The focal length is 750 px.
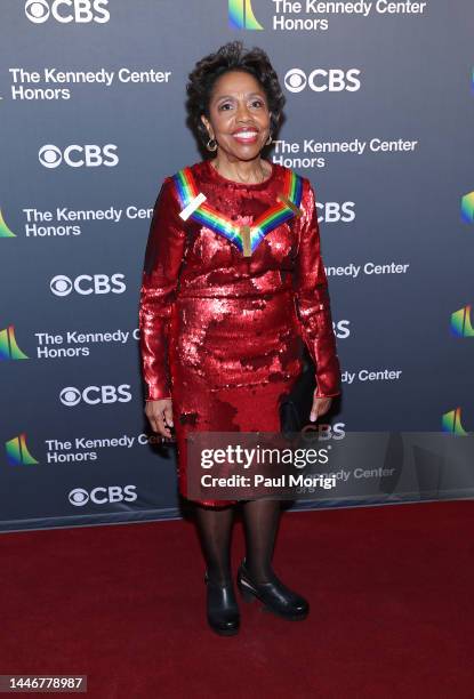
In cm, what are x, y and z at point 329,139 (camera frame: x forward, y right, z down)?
(301, 37, -84)

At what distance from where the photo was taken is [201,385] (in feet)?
7.58

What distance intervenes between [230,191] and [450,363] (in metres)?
1.59

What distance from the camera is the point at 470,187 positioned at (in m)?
3.14

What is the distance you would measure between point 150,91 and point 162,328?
1.07 metres

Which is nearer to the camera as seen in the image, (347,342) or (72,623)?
(72,623)

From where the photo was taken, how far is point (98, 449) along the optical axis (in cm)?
325

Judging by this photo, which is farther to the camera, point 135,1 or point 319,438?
point 319,438

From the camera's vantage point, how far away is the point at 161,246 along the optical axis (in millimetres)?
2230

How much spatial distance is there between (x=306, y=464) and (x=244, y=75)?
1.55 m

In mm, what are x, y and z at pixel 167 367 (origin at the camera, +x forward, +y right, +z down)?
(2346, -218, 55)

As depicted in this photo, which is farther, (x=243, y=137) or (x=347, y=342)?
(x=347, y=342)

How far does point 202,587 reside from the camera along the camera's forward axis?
9.13 feet

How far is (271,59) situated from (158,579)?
2032mm

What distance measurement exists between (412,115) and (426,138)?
109mm

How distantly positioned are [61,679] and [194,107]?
1.78 m

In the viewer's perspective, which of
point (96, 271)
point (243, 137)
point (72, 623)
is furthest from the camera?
point (96, 271)

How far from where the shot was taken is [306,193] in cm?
230

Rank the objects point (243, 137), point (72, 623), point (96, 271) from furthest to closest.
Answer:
point (96, 271), point (72, 623), point (243, 137)

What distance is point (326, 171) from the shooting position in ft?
9.99

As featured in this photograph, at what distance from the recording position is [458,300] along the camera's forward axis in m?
3.27

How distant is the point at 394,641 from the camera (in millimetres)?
2445

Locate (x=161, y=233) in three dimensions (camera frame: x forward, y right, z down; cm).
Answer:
(223, -22, -34)
